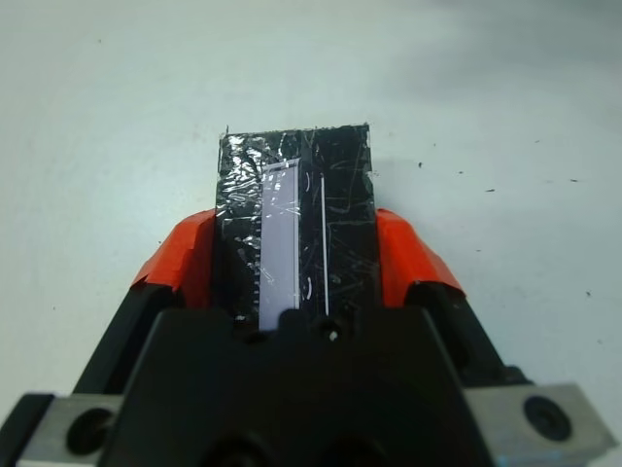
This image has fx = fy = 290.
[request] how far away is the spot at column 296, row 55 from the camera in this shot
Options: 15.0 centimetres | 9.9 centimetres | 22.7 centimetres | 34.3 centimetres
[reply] 15.0 centimetres
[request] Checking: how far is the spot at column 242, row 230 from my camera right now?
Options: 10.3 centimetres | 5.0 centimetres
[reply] 10.3 centimetres
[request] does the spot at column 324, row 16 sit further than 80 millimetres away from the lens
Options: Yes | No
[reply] Yes
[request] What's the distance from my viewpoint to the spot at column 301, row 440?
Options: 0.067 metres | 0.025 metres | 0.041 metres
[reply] 0.041 metres
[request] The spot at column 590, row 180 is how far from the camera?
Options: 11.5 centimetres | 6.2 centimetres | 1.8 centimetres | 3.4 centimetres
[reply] 11.5 centimetres
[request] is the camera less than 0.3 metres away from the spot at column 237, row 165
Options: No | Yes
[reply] Yes
